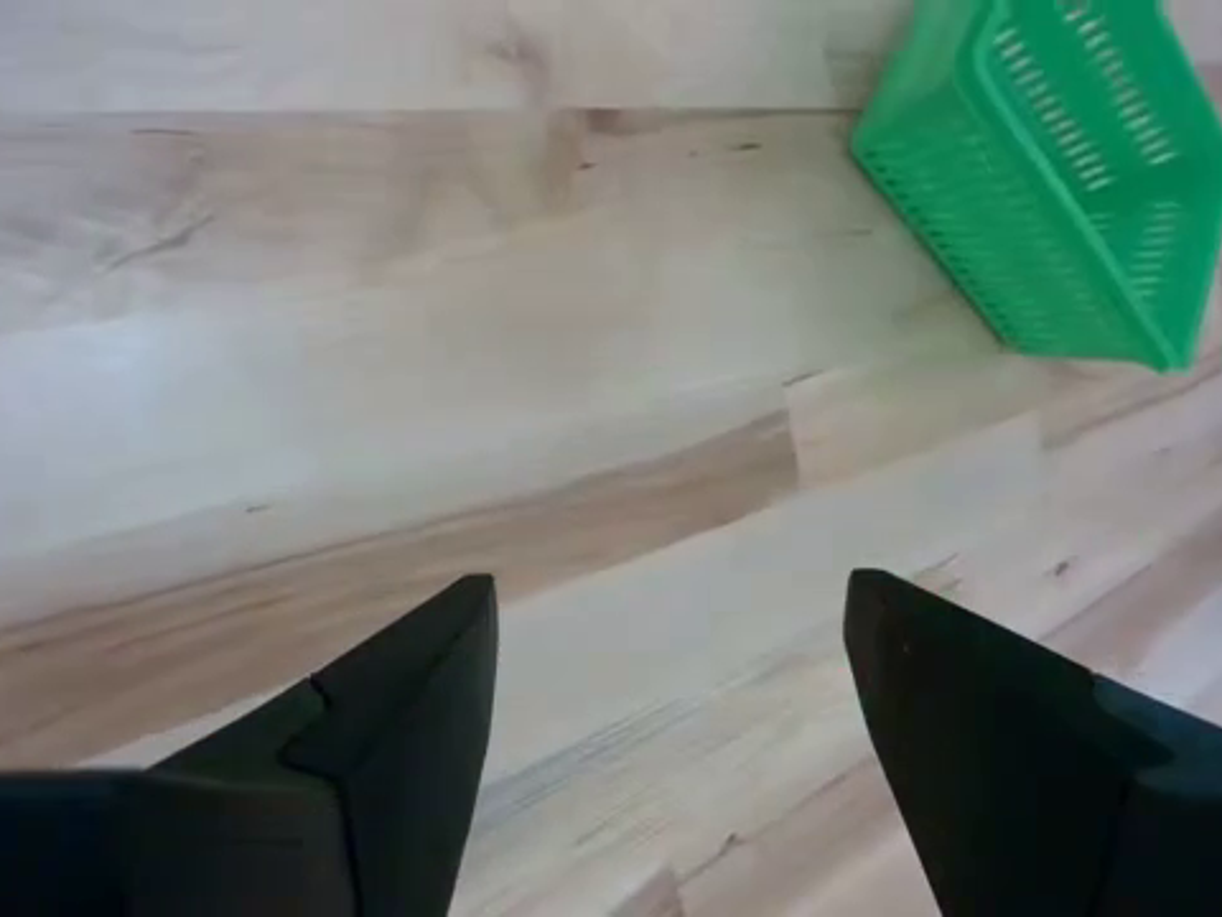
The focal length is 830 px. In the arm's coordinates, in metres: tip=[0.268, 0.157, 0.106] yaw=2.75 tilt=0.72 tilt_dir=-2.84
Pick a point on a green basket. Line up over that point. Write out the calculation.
Green basket: at (1014, 149)
Where the gripper would land: (378, 579)
Error right in the image ≈ 0.181 m
Error up in the image ≈ 0.134 m
Image right, in the arm's axes = (cos(yaw), sin(yaw)) = (cos(2.75), sin(2.75)) = (-0.924, 0.382)
Image up, in the arm's axes = (-sin(yaw), cos(yaw)) = (-0.382, -0.924)
Move = error right × image right + error up × image up = 0.181 × (-0.924, 0.382) + 0.134 × (-0.382, -0.924) = (-0.218, -0.055) m
New position = tip + move = (0.268, 0.157) + (-0.218, -0.055) = (0.050, 0.102) m
Length of the move = √((-0.218)² + (-0.055)²) = 0.225 m
Lined up before the move (within 0.02 m)? 0.225 ≥ 0.02, so no
